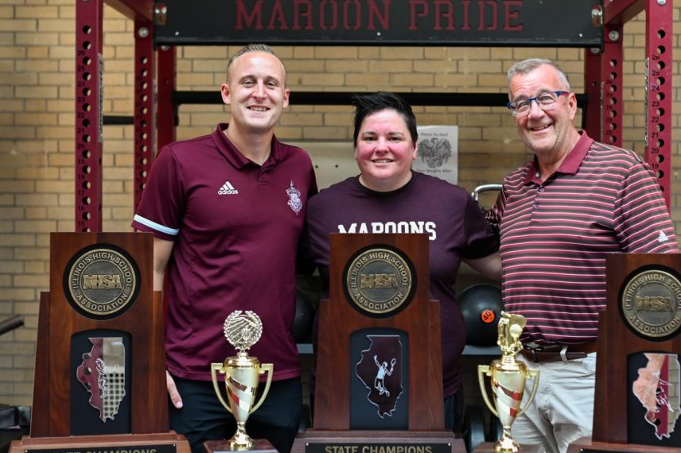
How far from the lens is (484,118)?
4.92 meters

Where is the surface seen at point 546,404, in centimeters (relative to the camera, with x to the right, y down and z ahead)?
(60, 52, 240)

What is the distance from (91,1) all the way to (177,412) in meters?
1.41

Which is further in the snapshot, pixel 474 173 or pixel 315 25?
pixel 474 173

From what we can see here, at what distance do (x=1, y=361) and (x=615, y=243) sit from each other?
13.3 ft

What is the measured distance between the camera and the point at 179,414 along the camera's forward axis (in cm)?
246

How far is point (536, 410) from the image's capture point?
2457 mm

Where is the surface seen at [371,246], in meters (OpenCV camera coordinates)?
(0.07, 0.05, 1.92)

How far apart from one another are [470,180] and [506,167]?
0.75 ft

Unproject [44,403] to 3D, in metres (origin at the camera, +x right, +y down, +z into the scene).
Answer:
(-0.65, 0.39, 1.91)

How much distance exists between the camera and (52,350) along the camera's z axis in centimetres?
192

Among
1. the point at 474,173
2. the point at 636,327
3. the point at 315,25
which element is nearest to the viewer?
the point at 636,327

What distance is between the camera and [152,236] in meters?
1.95

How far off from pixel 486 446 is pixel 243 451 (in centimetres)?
52

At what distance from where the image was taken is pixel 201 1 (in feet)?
11.0

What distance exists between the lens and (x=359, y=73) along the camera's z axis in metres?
4.98

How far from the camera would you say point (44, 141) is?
510cm

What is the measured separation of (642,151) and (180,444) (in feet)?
12.5

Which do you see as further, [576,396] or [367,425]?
[576,396]

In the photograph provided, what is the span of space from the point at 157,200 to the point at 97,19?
831mm

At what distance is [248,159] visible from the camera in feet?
8.15

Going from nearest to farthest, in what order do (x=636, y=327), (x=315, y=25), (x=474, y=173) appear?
(x=636, y=327) < (x=315, y=25) < (x=474, y=173)
